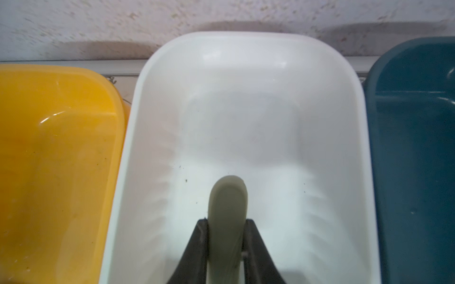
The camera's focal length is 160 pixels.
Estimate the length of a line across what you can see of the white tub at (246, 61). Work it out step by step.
Physical size ≈ 16.5 cm
Opposite edges: (121, 157), (370, 157)
Apparent size = 370 - 121 = 249 px
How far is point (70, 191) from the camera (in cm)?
17.4
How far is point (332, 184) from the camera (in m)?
0.13
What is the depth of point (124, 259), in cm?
11.0
